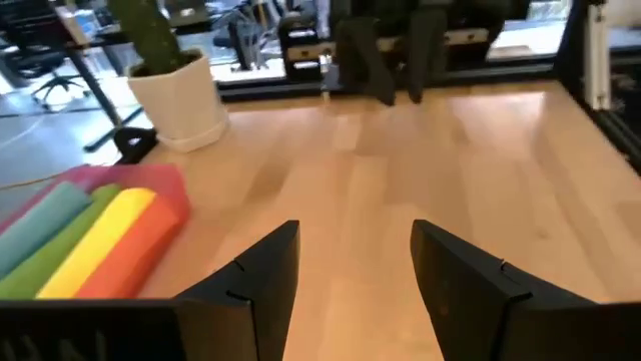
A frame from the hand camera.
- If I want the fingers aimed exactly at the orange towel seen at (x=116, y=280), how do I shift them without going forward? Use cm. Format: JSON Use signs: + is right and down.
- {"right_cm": -21.9, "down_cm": 14.6}
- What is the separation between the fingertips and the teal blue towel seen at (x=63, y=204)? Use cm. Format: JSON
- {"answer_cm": 43.5}
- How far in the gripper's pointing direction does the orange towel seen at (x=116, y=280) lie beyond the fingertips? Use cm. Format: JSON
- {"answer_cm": 17.3}
